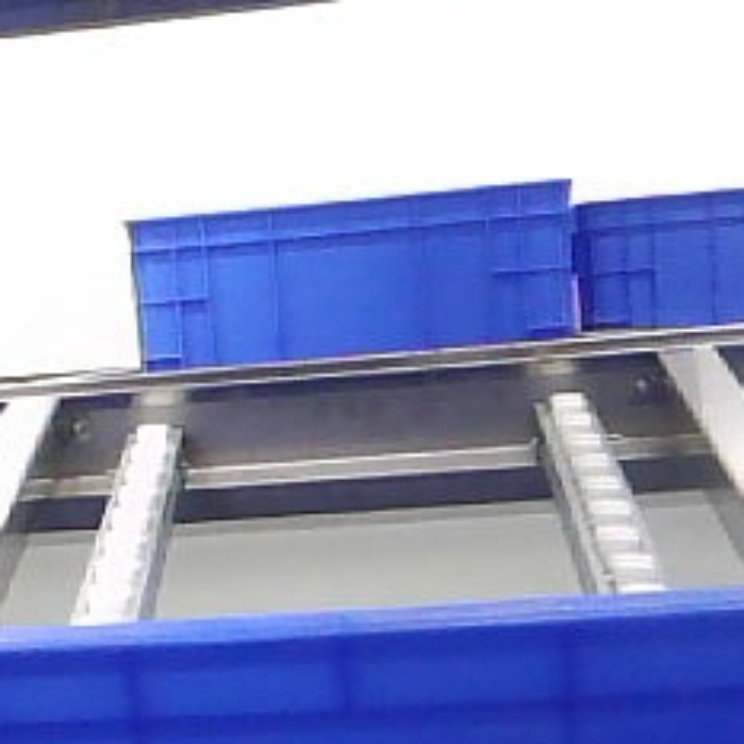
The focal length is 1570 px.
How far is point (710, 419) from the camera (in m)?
1.030
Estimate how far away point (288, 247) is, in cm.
158.1
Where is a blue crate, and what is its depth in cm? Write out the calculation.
Location: (455, 266)
Edges: (139, 296), (568, 258)
Apparent size = √((568 − 139)² + (296 − 258)²) = 431 px
True size ≈ 42.8 cm
Depth = focal length × true size ÷ apparent size = 1570 × 42.8 ÷ 431 = 155.9 cm
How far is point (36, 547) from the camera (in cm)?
113.7
